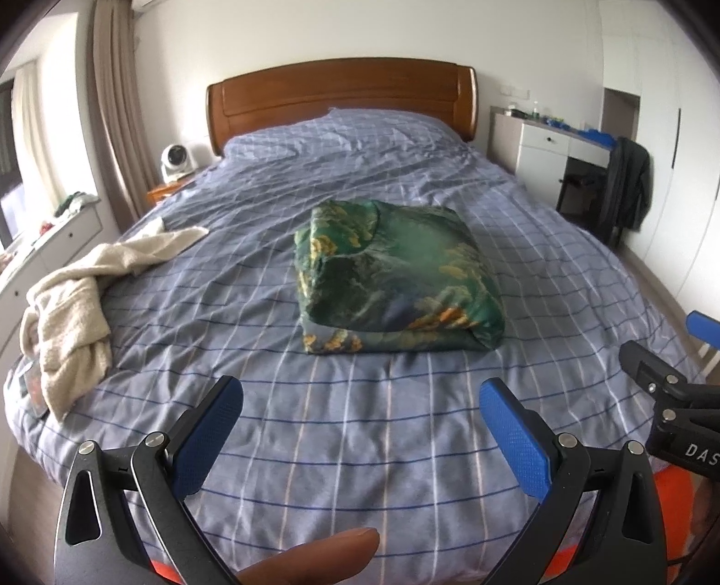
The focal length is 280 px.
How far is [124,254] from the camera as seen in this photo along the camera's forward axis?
52.0 centimetres

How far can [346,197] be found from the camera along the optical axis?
0.839 m

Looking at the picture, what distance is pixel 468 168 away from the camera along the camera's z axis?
1.126m

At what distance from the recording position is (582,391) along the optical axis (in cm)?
29.7

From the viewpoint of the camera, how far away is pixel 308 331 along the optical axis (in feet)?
1.236

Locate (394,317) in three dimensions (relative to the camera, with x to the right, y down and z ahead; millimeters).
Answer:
(38, 27, 313)

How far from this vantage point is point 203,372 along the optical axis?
1.139 ft

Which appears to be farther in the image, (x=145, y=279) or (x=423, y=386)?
(x=145, y=279)

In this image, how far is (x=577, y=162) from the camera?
146.2 centimetres

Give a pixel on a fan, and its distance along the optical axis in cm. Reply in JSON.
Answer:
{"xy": [176, 162], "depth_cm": 168.1}

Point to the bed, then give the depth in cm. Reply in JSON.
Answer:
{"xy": [362, 431], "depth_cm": 29.5}

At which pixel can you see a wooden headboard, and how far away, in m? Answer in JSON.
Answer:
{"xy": [344, 96], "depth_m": 1.536}

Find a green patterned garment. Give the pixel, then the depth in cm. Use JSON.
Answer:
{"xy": [394, 279], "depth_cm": 32.9}

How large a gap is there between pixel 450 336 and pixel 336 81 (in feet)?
6.041

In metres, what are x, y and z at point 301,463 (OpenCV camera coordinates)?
(-0.063, 0.186, 0.264)

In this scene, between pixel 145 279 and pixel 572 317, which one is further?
pixel 145 279

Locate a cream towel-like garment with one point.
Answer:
[73, 307]

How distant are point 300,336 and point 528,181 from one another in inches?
74.05

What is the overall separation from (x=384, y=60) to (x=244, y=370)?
1.969 meters

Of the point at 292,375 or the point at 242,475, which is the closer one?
the point at 242,475

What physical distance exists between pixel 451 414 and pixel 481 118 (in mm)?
2208

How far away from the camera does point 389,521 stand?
0.686 ft
